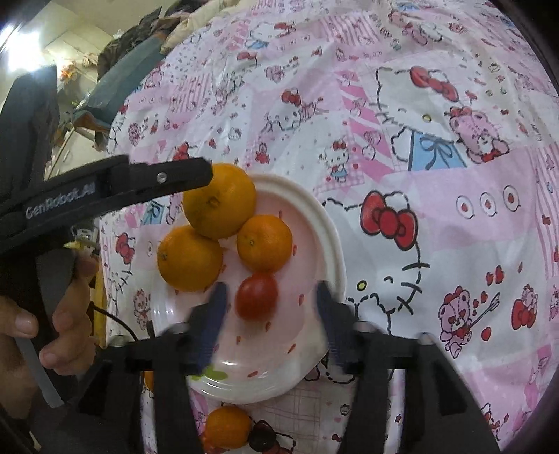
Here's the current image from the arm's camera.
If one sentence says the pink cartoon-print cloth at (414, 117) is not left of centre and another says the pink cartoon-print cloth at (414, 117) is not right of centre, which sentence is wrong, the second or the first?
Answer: the second
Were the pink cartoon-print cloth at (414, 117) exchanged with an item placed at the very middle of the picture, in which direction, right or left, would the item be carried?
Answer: right
